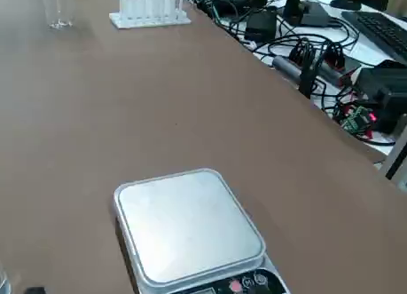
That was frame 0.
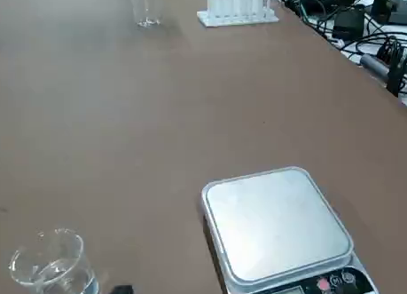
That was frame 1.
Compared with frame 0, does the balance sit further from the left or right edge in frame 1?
Left
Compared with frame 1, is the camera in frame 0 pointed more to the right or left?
Right
